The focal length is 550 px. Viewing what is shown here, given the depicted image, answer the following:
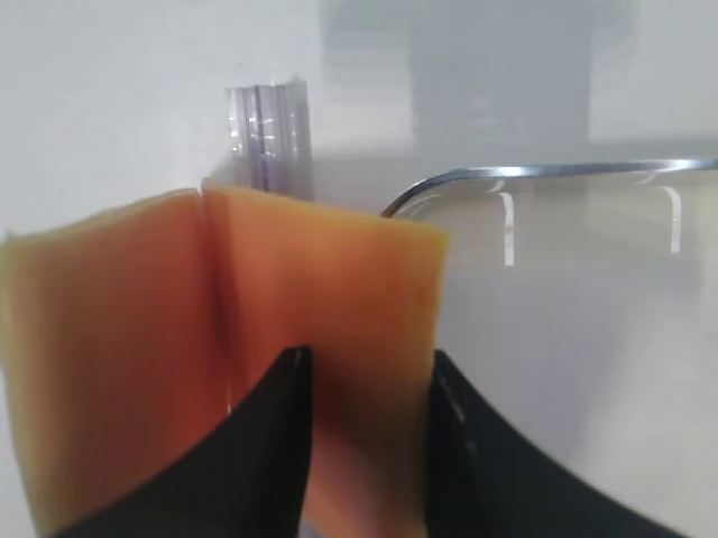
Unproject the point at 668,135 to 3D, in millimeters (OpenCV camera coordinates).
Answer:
(88, -31, 159)

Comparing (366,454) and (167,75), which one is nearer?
(366,454)

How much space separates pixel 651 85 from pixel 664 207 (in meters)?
0.04

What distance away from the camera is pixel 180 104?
0.526 feet

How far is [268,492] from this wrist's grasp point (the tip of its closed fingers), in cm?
4.9

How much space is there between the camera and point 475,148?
0.531ft

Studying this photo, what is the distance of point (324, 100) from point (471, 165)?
1.85 inches

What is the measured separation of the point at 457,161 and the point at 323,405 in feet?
0.27

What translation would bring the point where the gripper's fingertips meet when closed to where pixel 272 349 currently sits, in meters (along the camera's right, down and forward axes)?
(-0.021, -0.004, 0.006)

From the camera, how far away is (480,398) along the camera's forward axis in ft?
0.31

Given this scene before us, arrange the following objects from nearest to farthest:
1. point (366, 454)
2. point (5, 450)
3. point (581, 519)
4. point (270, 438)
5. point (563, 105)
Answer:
point (581, 519)
point (270, 438)
point (366, 454)
point (563, 105)
point (5, 450)

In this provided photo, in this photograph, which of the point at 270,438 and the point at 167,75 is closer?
the point at 270,438

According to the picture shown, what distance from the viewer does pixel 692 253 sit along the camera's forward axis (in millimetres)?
170

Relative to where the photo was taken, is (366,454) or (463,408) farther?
(366,454)

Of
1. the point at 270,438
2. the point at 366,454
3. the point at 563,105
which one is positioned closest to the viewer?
the point at 270,438

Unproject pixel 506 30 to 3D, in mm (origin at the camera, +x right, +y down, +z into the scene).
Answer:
(40, -59, 153)

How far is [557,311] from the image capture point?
0.18 metres

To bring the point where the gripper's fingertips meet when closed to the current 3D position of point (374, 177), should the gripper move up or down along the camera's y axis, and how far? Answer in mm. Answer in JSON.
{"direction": "up", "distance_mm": 48}

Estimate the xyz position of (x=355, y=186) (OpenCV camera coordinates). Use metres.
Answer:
(-0.002, -0.018, 0.166)

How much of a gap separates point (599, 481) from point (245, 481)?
6.49 inches

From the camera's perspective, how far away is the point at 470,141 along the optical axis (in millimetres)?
161

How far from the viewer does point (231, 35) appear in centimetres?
15.5

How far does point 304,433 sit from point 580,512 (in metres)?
0.06

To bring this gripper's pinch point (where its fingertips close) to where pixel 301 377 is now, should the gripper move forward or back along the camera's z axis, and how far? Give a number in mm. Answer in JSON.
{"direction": "back", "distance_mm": 19}

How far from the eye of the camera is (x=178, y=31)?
0.15m

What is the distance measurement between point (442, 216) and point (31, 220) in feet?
0.42

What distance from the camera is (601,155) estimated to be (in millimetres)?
161
